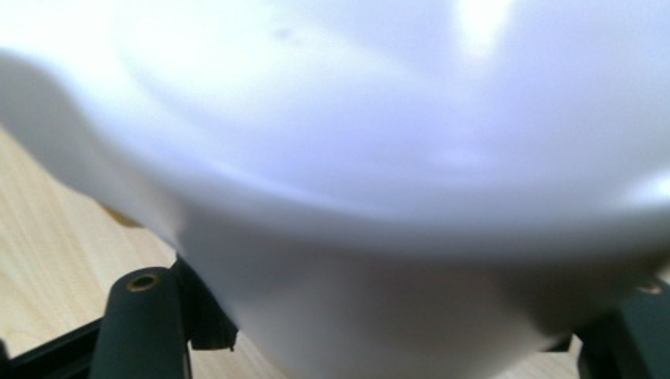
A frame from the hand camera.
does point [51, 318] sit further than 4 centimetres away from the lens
Yep.
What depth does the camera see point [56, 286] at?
Depth: 10.6 centimetres.
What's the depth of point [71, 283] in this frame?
10.6 centimetres, roughly.
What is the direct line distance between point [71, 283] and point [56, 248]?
It's about 1.6 centimetres.
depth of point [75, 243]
I'd say 11.5 centimetres.
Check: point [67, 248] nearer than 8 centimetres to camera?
Nope.
